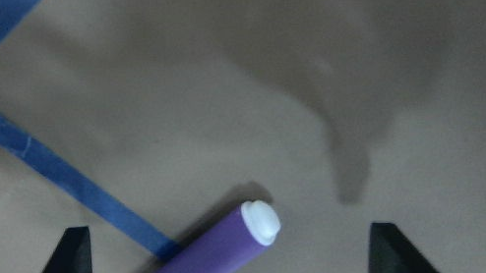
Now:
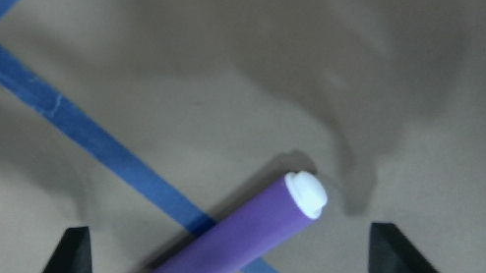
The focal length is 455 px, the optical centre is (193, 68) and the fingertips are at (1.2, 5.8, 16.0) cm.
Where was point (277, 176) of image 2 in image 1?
[236, 205]
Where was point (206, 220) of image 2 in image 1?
[174, 245]
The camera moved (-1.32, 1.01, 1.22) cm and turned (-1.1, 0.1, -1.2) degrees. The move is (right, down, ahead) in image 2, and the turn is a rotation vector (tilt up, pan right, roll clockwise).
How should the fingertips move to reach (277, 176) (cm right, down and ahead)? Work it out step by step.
Match in image 1: (236, 205)
Lens distortion: small
Without the rotation = (236, 205) rotated by (1.1, -0.1, 1.2) degrees = (232, 196)
Parallax in x = 232 - 277 = -45 px
Pixels from centre = 232 - 193 = 39 px
Depth = (focal length · move right - pixels from centre · move ahead) / parallax = (455 · (-1.32) - 39 · 1.22) / (-45) = (-600.6 - 47.58) / (-45) = -648.18 / (-45) = 14.4 cm
Right of the camera = (x - centre x) · depth / focal length = (277 - 193) · 14.4 / 455 = 2.7 cm
Down from the camera = (y - centre y) · depth / focal length = (176 - 68) · 14.4 / 455 = 3.4 cm
From the fingertips = (right, down, depth) - fingertips = (2.7, 3.4, 14.4) - (1.2, 5.8, 16.0) = (1.5, -2.4, -1.6) cm
Between the fingers? no
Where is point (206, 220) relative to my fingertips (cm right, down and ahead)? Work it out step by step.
Match in image 1: (174, 245)
Lens distortion: small
Without the rotation = (174, 245) rotated by (1.1, -0.1, 1.2) degrees = (170, 235)
Parallax in x = 170 - 206 = -36 px
Pixels from centre = 170 - 193 = -23 px
Depth = (focal length · move right - pixels from centre · move ahead) / parallax = (455 · (-1.32) - (-23) · 1.22) / (-36) = (-600.6 - (-28.06)) / (-36) = -572.54 / (-36) = 15.9 cm
Right of the camera = (x - centre x) · depth / focal length = (206 - 193) · 15.9 / 455 = 0.5 cm
Down from the camera = (y - centre y) · depth / focal length = (220 - 68) · 15.9 / 455 = 5.3 cm
From the fingertips = (right, down, depth) - fingertips = (0.5, 5.3, 15.9) - (1.2, 5.8, 16.0) = (-0.7, -0.5, -0.1) cm
Between the fingers? yes
